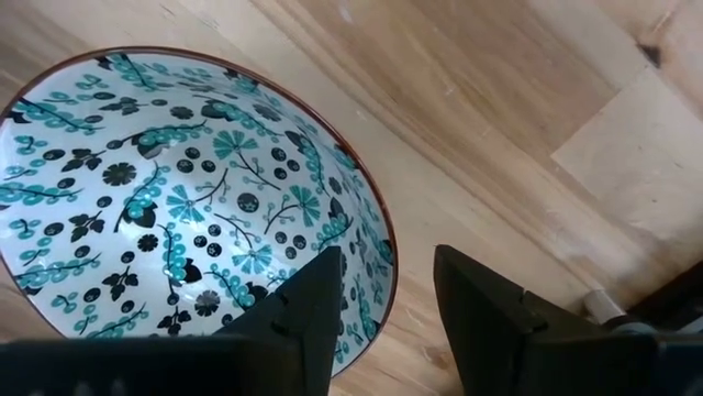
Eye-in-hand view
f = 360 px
The separation between the fingertips and the top bowl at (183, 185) measures 90 mm.
